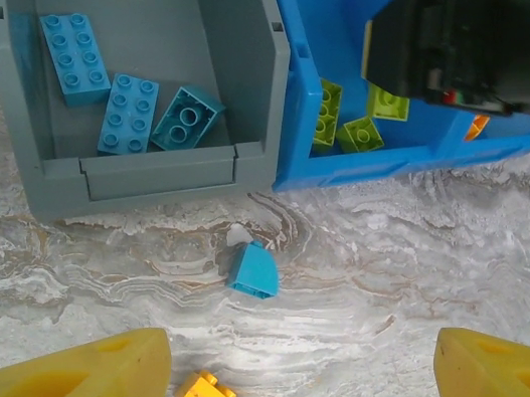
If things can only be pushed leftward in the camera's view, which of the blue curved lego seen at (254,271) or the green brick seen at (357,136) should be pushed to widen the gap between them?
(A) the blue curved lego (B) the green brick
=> (A) the blue curved lego
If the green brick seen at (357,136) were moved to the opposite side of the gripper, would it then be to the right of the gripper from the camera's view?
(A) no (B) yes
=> (A) no
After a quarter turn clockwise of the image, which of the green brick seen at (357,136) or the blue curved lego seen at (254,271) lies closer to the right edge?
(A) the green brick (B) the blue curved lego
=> (A) the green brick
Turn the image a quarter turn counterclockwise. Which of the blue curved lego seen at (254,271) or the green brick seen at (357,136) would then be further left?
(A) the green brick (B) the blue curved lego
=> (A) the green brick
